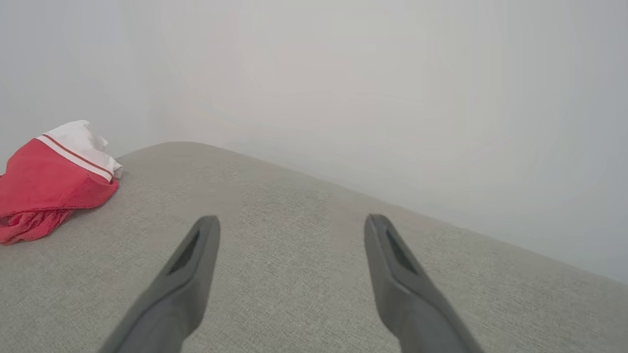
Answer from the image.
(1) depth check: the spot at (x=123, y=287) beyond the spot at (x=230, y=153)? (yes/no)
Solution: no
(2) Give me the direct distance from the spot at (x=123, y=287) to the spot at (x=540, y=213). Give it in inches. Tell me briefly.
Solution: ~20.7 inches
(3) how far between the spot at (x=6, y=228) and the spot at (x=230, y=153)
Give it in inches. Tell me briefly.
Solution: Estimated: 12.2 inches.
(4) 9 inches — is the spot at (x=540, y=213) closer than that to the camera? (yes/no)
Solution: no
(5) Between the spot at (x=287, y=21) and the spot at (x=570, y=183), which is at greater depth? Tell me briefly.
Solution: Probably the spot at (x=287, y=21).
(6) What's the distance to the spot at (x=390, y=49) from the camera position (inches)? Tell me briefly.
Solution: Approximately 20.5 inches.
